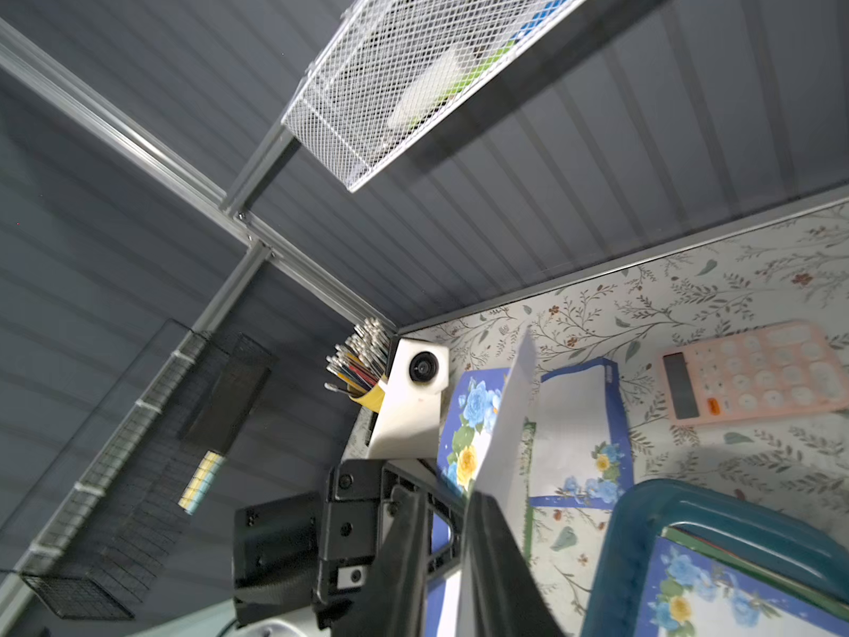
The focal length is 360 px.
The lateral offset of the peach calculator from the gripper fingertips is 12.0 in right.
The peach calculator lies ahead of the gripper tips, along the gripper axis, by 8.8 in.
